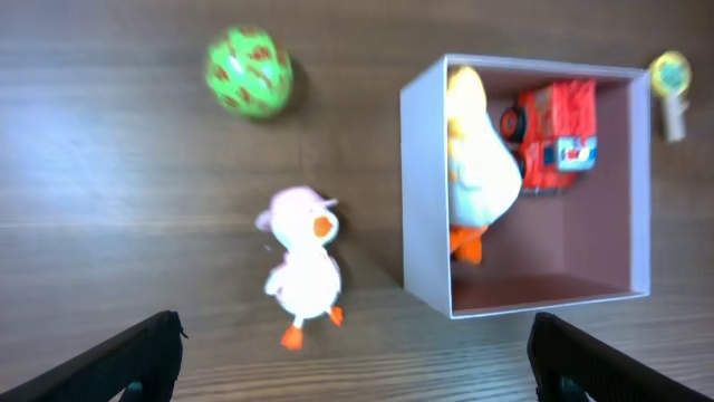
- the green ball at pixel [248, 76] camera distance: 25.6 cm
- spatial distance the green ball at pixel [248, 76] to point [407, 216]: 17.9 cm
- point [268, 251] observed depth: 32.2 cm
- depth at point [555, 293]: 31.5 cm
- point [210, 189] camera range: 31.0 cm
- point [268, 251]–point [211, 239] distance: 4.9 cm
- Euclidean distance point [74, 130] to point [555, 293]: 42.3 cm
